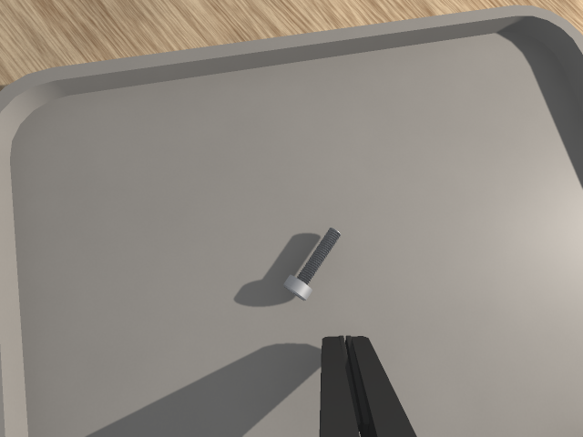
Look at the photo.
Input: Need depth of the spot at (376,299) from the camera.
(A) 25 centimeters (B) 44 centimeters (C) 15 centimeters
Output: (C)
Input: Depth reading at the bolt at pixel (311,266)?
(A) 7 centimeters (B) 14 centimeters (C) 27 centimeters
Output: (B)
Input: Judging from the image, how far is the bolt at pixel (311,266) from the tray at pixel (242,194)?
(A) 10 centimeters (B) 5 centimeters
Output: (B)
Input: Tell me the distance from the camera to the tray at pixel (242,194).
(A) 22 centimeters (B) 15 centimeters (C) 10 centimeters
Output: (B)
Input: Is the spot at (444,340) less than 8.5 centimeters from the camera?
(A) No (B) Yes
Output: (A)
